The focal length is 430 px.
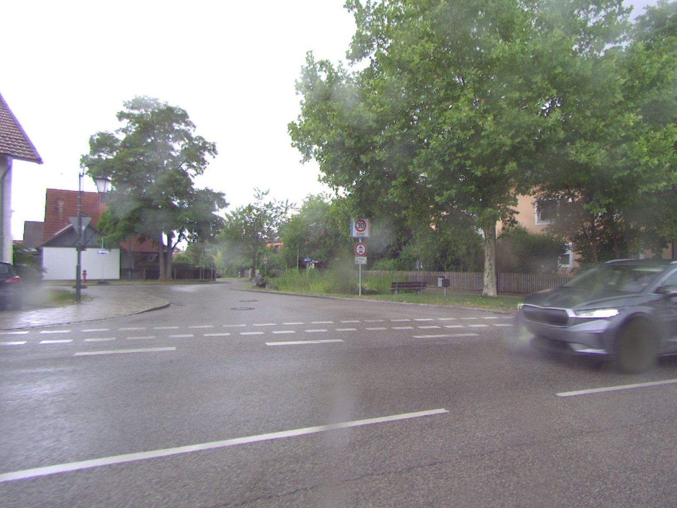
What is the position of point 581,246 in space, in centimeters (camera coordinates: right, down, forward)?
(1133, -31, 1978)

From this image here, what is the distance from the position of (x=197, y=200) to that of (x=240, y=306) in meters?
23.7

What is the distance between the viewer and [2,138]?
16.3m

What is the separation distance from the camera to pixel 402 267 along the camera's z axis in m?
29.7

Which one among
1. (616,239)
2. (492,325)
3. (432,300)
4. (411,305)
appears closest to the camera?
(492,325)

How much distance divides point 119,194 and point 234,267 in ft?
103

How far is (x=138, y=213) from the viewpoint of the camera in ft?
110

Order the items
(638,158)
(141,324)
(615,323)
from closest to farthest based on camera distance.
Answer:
(615,323) → (141,324) → (638,158)

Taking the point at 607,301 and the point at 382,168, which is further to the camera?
the point at 382,168

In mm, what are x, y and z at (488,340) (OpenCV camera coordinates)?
(2893, 1587, 8146)

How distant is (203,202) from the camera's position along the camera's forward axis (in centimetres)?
3461

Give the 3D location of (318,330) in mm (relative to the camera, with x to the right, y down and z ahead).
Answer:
(-422, 1515, 8849)

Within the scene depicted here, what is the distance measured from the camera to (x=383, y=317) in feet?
35.5

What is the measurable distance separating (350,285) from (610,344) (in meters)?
15.3

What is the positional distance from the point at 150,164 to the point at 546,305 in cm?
3291

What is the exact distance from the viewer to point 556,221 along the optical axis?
17872mm

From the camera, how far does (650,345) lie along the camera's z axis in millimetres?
6162

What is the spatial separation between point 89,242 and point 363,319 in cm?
3529

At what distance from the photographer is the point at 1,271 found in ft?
40.9

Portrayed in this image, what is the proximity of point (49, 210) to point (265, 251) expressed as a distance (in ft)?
76.0

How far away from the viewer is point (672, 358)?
6.65 metres

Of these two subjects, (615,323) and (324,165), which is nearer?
(615,323)
